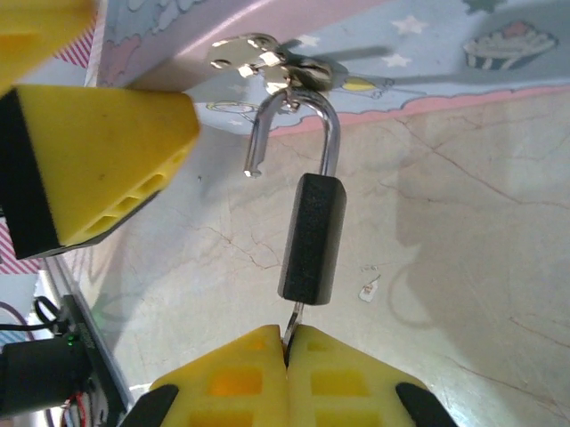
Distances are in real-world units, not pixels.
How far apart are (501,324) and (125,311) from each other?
0.910ft

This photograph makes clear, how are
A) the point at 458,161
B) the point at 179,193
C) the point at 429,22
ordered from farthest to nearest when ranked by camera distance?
the point at 179,193 → the point at 458,161 → the point at 429,22

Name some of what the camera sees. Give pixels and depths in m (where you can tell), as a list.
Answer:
- thin metal key [295, 318]
- small black padlock [312, 238]: 0.079 m

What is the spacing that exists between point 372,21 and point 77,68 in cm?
60.6

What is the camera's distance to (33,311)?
59.1cm

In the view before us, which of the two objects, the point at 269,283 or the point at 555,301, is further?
the point at 269,283

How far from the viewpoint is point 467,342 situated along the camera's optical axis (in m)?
0.100

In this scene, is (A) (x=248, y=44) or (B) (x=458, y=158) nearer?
(A) (x=248, y=44)

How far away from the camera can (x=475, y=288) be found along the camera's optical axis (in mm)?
100

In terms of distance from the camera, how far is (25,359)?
0.301m

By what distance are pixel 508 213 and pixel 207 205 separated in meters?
0.158

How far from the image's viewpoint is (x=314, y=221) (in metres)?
0.080

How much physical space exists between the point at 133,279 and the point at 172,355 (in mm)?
87

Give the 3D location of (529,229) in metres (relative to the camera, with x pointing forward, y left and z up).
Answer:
(0.092, -0.066, -0.004)

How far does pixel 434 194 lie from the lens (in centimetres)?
11.2

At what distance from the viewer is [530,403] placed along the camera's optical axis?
8.8cm

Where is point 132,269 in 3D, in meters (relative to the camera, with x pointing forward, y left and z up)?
(0.288, 0.123, -0.045)

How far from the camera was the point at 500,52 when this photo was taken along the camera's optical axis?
7.7 centimetres
